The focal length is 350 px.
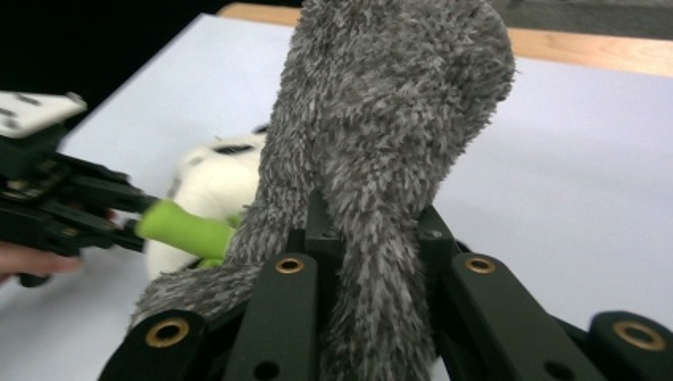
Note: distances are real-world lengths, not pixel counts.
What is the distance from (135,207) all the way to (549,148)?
0.332 metres

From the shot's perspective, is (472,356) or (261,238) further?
(261,238)

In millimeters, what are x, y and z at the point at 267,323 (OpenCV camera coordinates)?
(-11, 22, 57)

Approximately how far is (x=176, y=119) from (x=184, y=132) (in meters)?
0.034

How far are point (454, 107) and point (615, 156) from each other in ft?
0.776

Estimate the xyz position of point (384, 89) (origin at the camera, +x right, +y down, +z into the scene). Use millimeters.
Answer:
(13, -26, 89)

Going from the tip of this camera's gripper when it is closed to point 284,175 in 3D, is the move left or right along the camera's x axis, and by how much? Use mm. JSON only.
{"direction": "left", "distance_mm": 25}

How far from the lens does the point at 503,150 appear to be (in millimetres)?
281

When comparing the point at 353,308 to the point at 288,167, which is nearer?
the point at 353,308

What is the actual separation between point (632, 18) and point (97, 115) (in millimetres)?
1584

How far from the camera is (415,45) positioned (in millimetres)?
91

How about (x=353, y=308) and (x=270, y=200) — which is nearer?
(x=353, y=308)

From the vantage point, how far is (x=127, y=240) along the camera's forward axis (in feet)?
0.870

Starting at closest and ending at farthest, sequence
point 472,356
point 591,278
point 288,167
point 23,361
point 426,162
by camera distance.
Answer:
1. point 472,356
2. point 426,162
3. point 288,167
4. point 591,278
5. point 23,361

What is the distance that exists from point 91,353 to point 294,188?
301 millimetres

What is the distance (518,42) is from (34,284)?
53.1cm

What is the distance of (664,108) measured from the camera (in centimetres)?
26.0

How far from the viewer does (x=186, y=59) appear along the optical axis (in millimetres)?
517

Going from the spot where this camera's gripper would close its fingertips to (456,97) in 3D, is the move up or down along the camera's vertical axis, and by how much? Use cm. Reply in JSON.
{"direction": "up", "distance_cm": 3.1}

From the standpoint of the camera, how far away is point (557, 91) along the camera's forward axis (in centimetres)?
29.6

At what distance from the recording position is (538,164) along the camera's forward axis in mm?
265

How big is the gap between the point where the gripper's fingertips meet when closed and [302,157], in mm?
26

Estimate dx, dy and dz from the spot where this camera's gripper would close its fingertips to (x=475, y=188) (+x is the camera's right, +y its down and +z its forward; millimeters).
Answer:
(100, -8, 157)

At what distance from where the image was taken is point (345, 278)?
0.079 meters

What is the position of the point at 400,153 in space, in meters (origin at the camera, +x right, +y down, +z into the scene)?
(0.016, -0.009, 0.085)

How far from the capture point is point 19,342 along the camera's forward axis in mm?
319

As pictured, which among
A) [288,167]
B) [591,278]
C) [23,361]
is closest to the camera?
[288,167]
